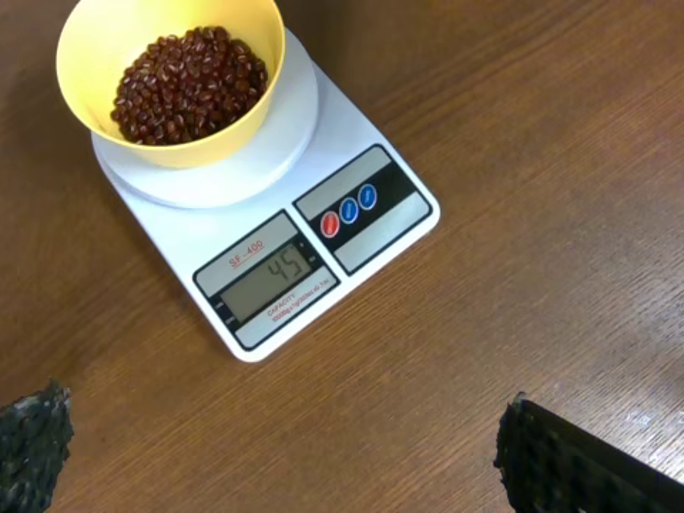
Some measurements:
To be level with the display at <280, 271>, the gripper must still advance 17 centimetres.
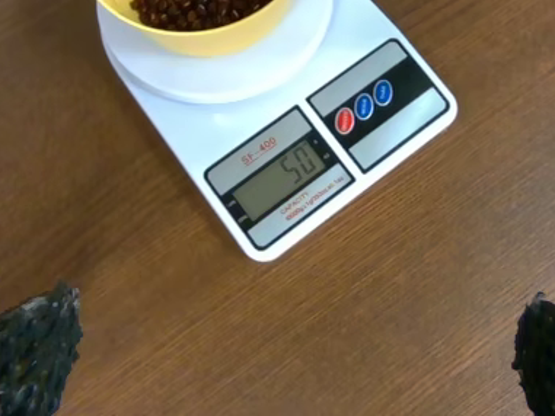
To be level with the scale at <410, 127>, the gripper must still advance 19 centimetres.
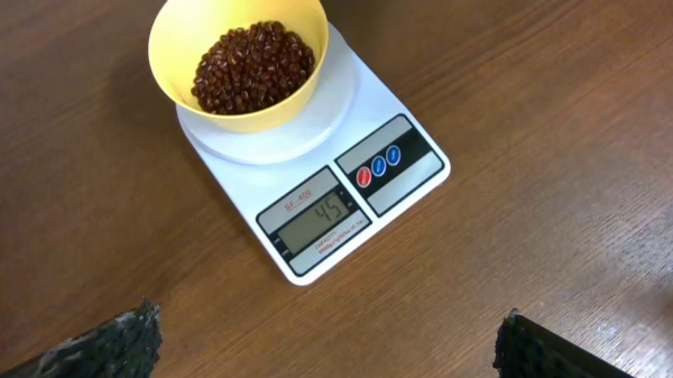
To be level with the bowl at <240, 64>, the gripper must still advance 22 centimetres.
